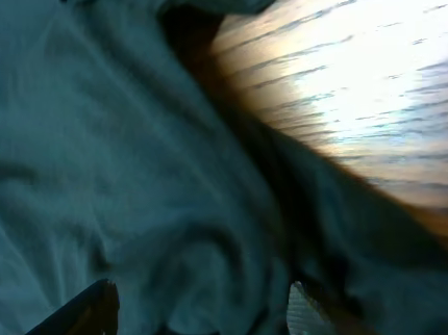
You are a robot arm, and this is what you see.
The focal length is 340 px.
Is the closest approach of the TCP's axis to the dark fabric located at column 91, row 179 within 2 inches? Reply YES or NO.

NO

Would a 5.9 inches advance of the TCP along its approach vector fall short of the dark fabric located at column 91, row 179? Reply YES or NO.

NO

